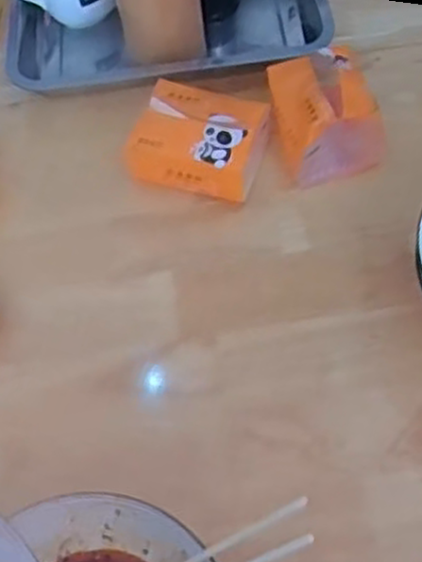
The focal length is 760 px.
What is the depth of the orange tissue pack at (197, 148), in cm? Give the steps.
Edge pixels: (133, 127), (262, 158)
Real span ≈ 13.1 cm
Apparent span = √((262 − 133)² + (158 − 127)²) = 133 px
Depth = focal length × real span ÷ apparent span = 760 × 13.1 ÷ 133 = 74.9 cm
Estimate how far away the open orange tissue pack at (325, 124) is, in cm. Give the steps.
Edge pixels: (313, 54), (345, 177)
Real span ≈ 12.6 cm
Apparent span = √((345 − 313)² + (177 − 54)²) = 127 px
Depth = focal length × real span ÷ apparent span = 760 × 12.6 ÷ 127 = 75.4 cm
